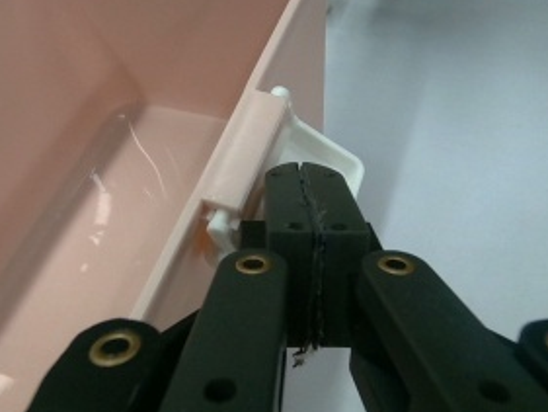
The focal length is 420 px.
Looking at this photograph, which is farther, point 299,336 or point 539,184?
point 539,184

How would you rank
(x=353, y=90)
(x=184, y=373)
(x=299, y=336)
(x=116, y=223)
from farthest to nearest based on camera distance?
(x=353, y=90) > (x=116, y=223) > (x=299, y=336) > (x=184, y=373)

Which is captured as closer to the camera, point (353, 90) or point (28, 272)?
point (28, 272)

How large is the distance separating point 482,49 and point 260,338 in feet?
0.938

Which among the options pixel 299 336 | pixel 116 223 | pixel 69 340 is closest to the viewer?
pixel 299 336

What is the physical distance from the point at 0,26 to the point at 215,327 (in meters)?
0.212

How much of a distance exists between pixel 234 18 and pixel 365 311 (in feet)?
0.565

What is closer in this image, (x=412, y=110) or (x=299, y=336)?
(x=299, y=336)

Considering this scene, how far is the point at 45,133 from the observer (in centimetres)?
24.0

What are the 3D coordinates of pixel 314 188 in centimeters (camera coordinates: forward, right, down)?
(9.7, 0.9, -0.4)

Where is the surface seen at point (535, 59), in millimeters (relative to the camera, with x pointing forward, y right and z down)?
(269, 167, -93)

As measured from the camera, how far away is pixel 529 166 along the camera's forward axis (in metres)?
0.231

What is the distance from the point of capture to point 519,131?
0.797 ft

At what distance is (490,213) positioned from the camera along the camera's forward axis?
21.9 cm

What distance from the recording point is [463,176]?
0.231m

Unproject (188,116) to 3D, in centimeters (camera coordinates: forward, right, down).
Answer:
(27.4, -5.6, -5.8)

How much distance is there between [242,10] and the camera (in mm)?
198

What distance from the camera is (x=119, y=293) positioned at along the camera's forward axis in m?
0.216

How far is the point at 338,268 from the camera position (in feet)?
0.275

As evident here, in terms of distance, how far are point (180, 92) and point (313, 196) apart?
7.62 inches

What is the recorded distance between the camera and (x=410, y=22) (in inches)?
11.74

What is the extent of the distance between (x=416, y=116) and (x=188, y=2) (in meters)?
0.144

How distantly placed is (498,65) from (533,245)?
0.126 m
